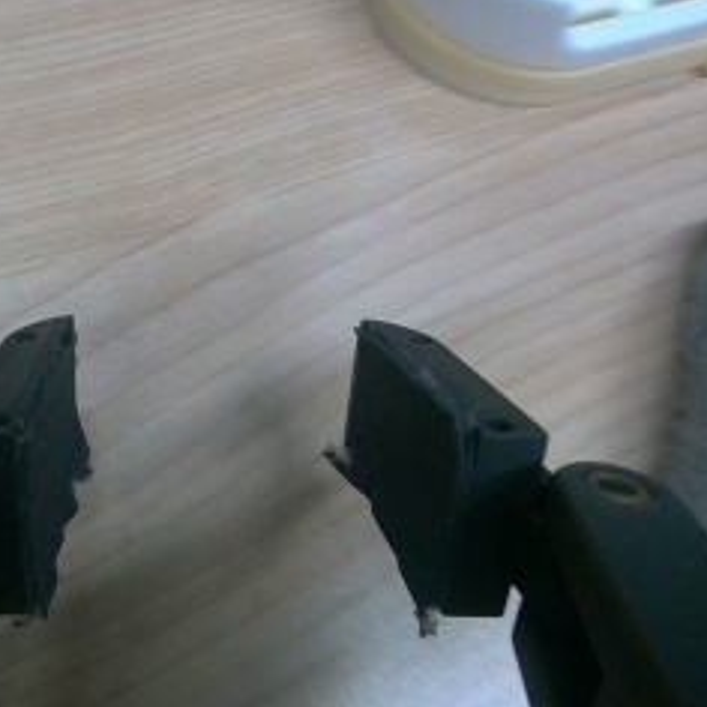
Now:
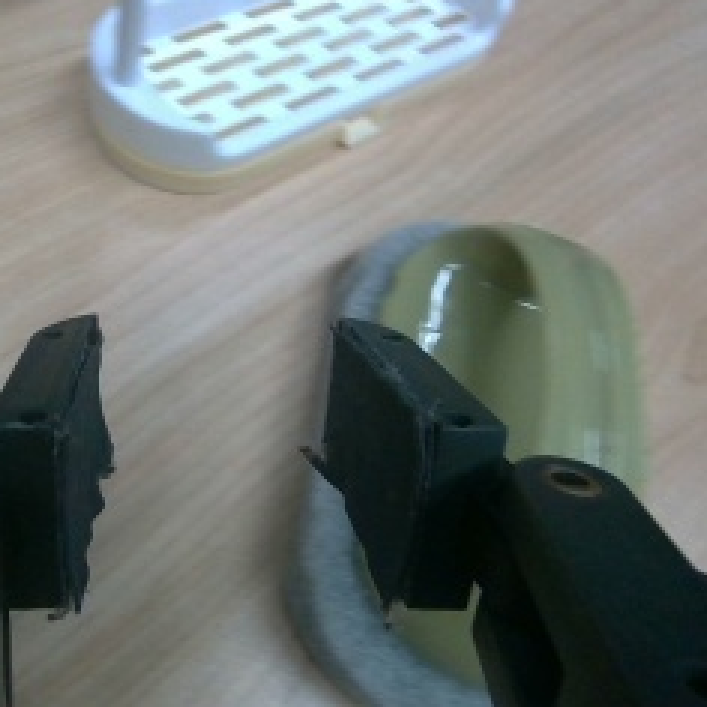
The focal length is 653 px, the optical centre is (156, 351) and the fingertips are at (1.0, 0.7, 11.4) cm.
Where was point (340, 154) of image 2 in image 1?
[702, 84]
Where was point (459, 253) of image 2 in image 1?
out of view
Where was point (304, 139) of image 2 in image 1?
[669, 50]
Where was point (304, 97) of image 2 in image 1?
out of view
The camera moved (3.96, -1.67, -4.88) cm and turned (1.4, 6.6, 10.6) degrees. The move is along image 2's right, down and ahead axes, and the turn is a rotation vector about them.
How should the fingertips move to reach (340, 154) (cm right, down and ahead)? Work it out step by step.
Match in image 1: (702, 84)
Lens distortion: small
Without the rotation = (702, 84) rotated by (-1.4, -6.6, -10.6) degrees = (531, 42)
Shift in x = 531 - 340 = 191 px
Pixels from centre = 531 - 156 = 375 px
Depth = (focal length · move right - pixels from centre · move ahead) / shift = (653 · 3.96 - 375 · (-4.88)) / 191 = (2585.88 - (-1830)) / 191 = 4415.88 / 191 = 23.1 cm
Right of the camera = (x - centre x) · depth / focal length = (340 - 156) · 23.1 / 653 = 6.5 cm
Down from the camera = (y - centre y) · depth / focal length = (154 - 351) · 23.1 / 653 = -7.0 cm
From the fingertips = (right, down, depth) - fingertips = (6.5, -7.0, 23.1) - (1.0, 0.7, 11.4) = (5.5, -7.7, 11.7) cm
Between the fingers? no
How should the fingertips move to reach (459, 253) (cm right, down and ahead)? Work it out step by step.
Match in image 1: out of view, so can't triangulate
Estimated depth ≈ 16.8 cm
Right of the camera = (x - centre x) · depth / focal length = (459 - 156) · 16.8 / 653 = 7.8 cm
Down from the camera = (y - centre y) · depth / focal length = (253 - 351) · 16.8 / 653 = -2.5 cm
From the fingertips = (right, down, depth) - fingertips = (7.8, -2.5, 16.8) - (1.0, 0.7, 11.4) = (6.8, -3.2, 5.4) cm
Between the fingers? no
